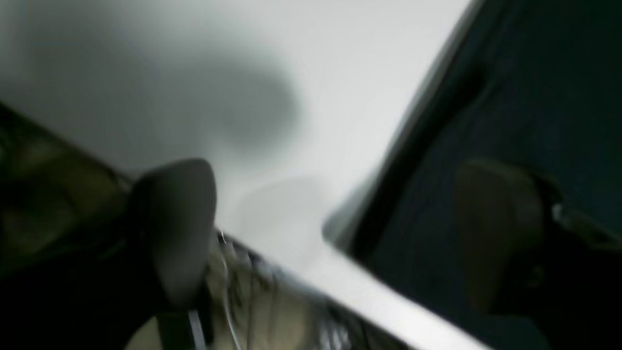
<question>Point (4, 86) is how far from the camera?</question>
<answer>Close to 148 mm.</answer>
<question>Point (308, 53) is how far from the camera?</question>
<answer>Close to 167 mm.</answer>
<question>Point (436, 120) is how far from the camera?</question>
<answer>Close to 188 mm.</answer>
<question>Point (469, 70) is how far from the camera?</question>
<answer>Close to 191 mm.</answer>
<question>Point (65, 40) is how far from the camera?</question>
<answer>Close to 148 mm.</answer>
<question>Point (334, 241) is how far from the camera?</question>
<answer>Close to 182 mm.</answer>
